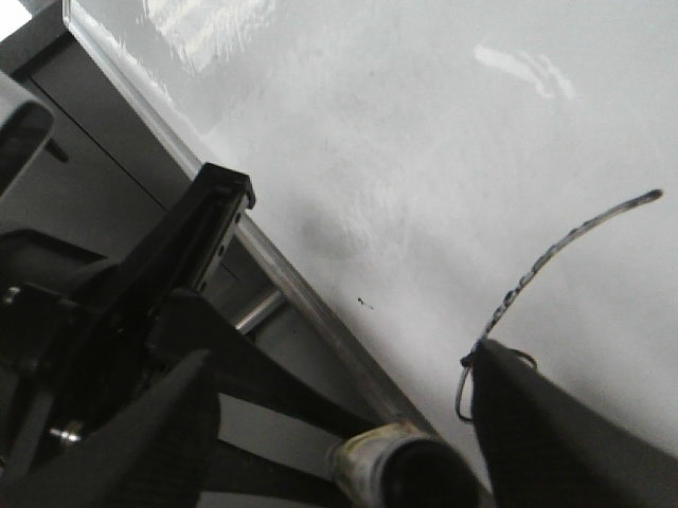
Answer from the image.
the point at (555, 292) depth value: 7 inches
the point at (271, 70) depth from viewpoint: 13 inches
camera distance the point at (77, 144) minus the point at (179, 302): 28 inches
